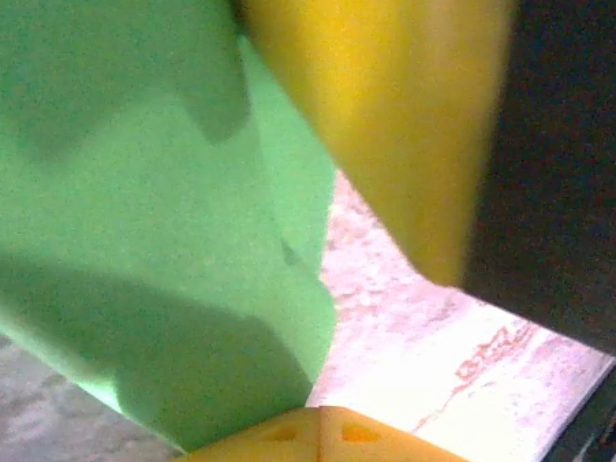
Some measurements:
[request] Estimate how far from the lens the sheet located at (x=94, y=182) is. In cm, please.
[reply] 5.1
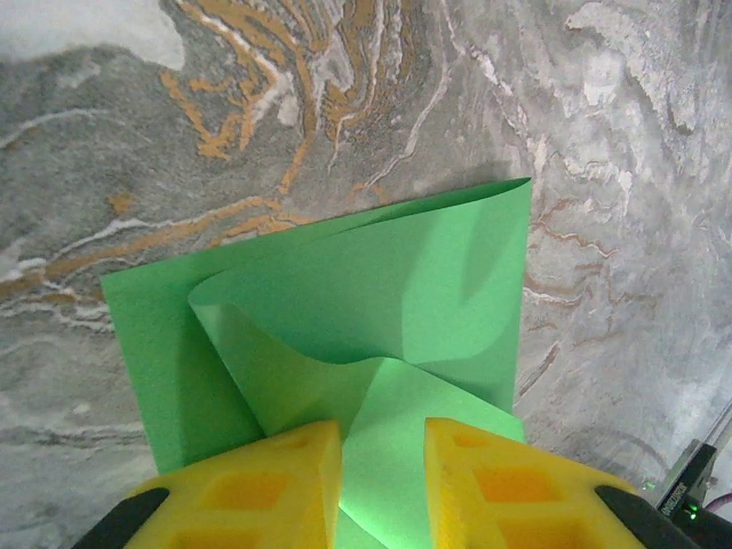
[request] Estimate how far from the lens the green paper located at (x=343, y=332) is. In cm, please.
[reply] 8.6
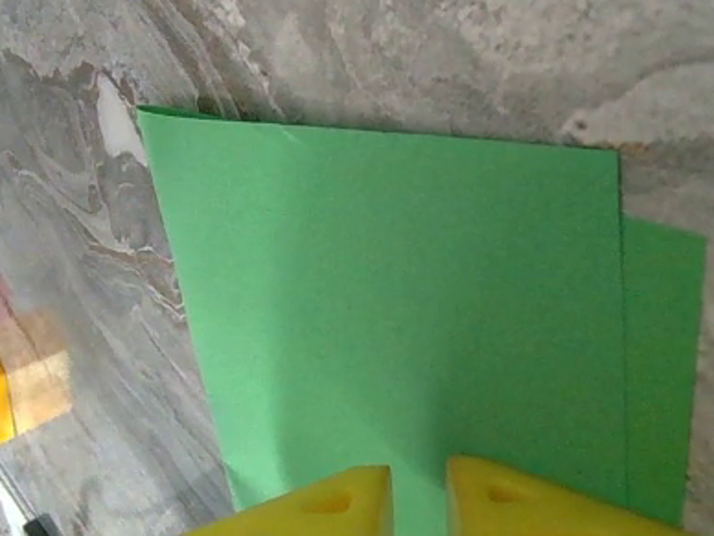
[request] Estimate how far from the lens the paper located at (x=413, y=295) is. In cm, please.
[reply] 8.7
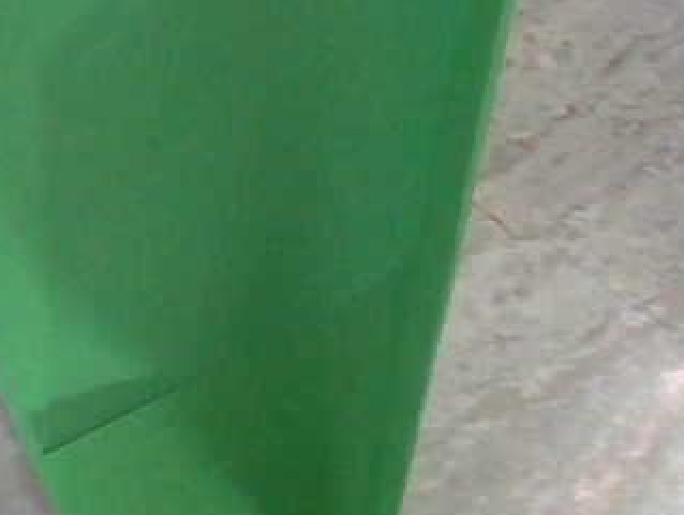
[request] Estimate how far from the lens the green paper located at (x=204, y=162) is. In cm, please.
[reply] 10.3
